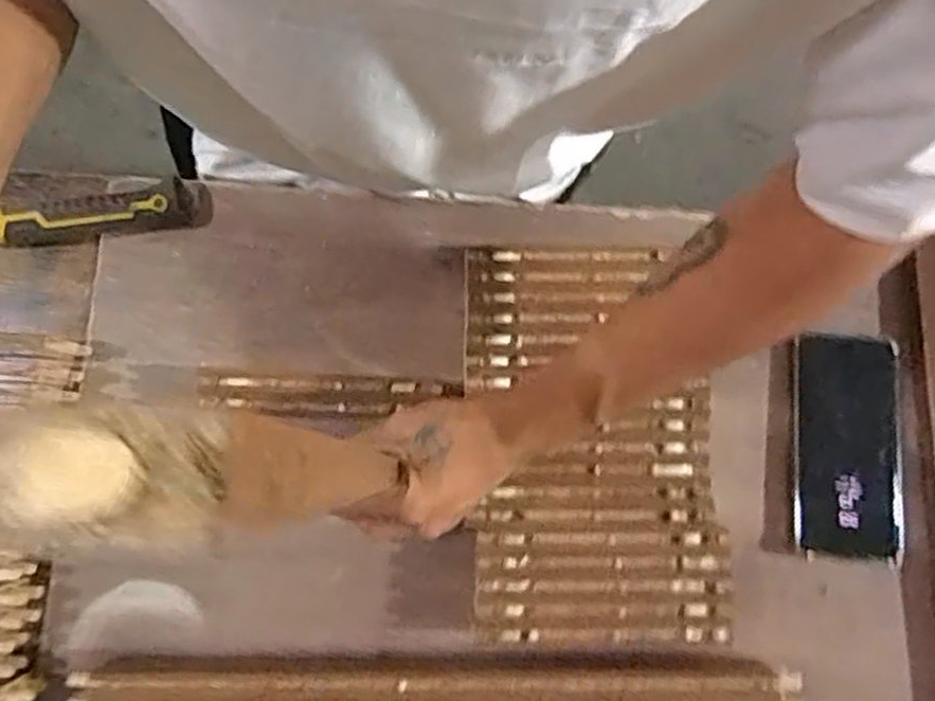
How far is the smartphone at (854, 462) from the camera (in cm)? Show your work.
Edge pixels: (845, 334), (845, 559)
Real span across the view ~ 16.6 cm
Span in pixels = 559 - 334 = 225 px
Focal length ~ 740 px
Distance from the camera = focal length * real span / span in pixels = 740 * 16.6 / 225 = 54.6 cm
